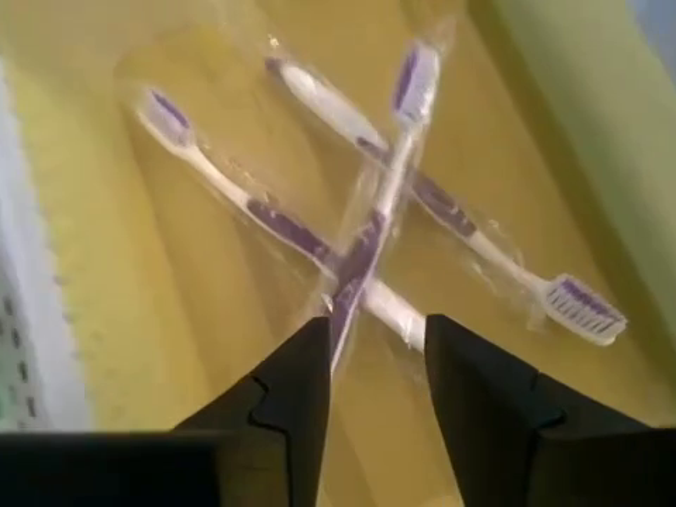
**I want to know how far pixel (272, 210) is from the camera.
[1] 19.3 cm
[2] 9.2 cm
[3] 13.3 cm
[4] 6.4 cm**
1

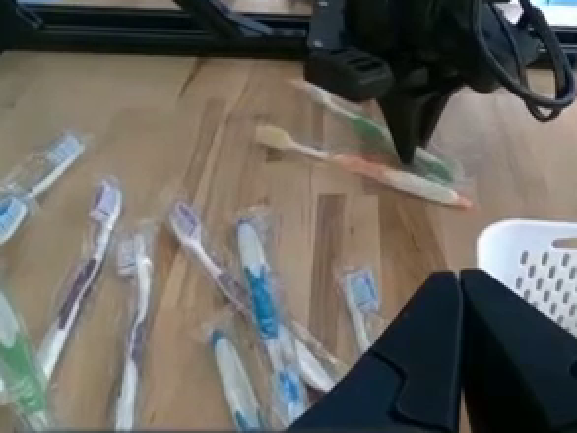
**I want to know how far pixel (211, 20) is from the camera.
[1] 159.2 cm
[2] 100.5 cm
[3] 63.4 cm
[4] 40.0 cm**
3

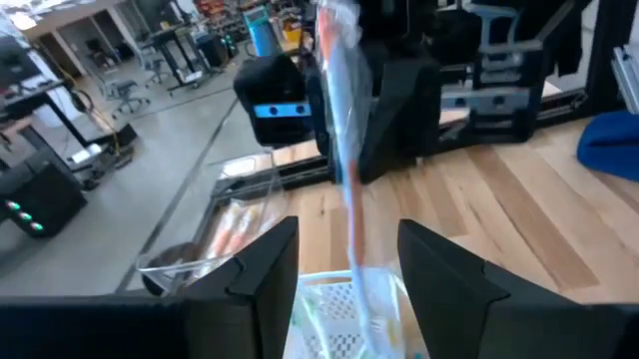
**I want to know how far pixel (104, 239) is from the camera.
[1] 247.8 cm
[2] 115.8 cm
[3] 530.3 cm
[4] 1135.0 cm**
1

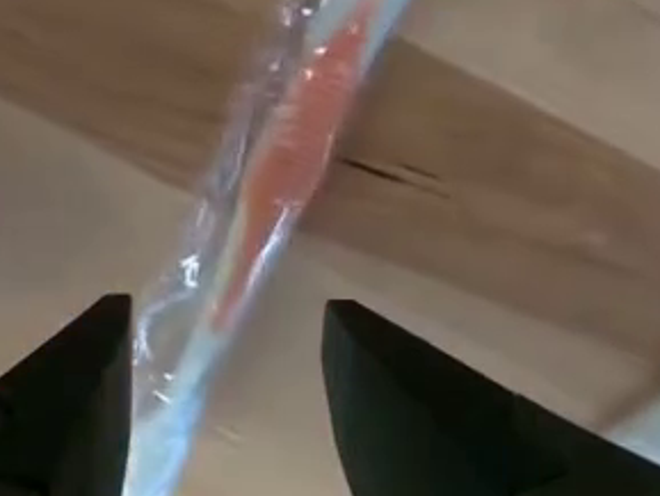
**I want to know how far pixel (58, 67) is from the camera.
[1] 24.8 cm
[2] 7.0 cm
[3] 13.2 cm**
3

